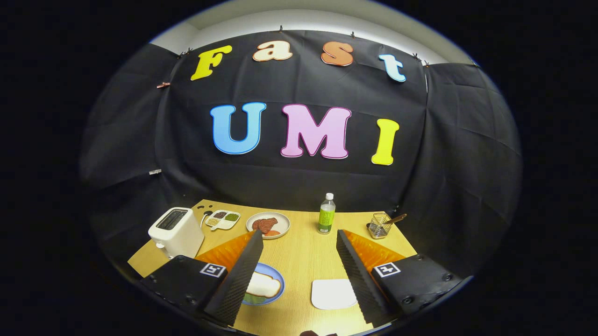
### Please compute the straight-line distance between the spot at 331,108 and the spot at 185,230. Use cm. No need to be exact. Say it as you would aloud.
eighty-six centimetres

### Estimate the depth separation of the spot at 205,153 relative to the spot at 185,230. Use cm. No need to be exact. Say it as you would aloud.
forty-two centimetres

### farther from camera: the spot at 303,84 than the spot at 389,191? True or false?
false

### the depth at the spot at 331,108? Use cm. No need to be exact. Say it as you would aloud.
seventy centimetres

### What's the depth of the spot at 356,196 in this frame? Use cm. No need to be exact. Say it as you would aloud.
eighty-five centimetres

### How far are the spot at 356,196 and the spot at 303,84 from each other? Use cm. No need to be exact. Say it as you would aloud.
seventy-seven centimetres

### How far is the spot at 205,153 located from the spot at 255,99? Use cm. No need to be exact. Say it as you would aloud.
forty-six centimetres

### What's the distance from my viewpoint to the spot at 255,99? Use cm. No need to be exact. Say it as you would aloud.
sixty-eight centimetres

